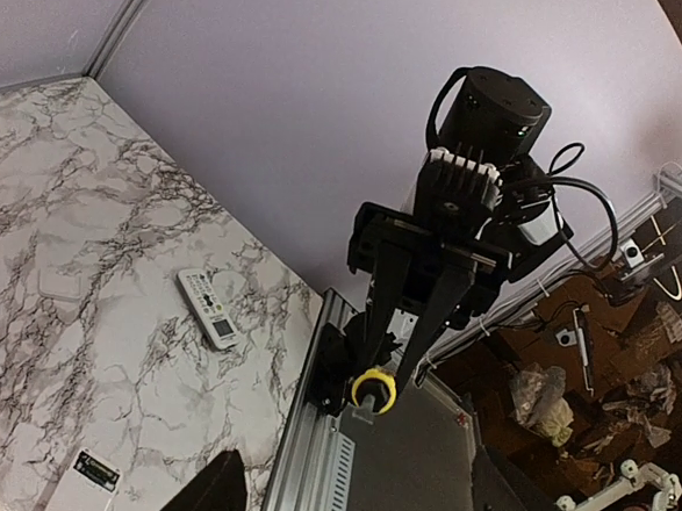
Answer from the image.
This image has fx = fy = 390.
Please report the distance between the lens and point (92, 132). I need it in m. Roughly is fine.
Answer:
~0.58 meters
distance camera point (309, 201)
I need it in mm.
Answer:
~767 millimeters
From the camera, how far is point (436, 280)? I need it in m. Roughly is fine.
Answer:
~0.22 meters
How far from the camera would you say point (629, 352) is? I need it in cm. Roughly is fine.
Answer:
~228 centimeters
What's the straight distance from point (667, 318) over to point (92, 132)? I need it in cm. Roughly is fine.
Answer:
~330 centimeters
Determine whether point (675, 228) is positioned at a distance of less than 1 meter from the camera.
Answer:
Yes
